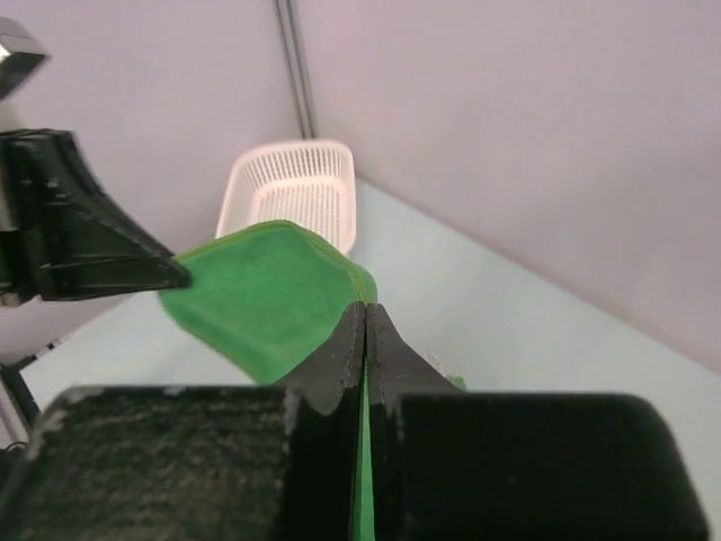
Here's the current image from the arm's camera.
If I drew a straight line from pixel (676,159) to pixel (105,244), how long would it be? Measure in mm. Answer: 565 millimetres
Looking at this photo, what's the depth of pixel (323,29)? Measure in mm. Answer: 763 millimetres
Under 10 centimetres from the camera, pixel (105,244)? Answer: No
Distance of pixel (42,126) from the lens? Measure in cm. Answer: 62.8 centimetres
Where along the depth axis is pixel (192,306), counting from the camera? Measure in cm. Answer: 30.9 centimetres
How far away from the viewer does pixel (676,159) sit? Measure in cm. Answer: 48.7 centimetres
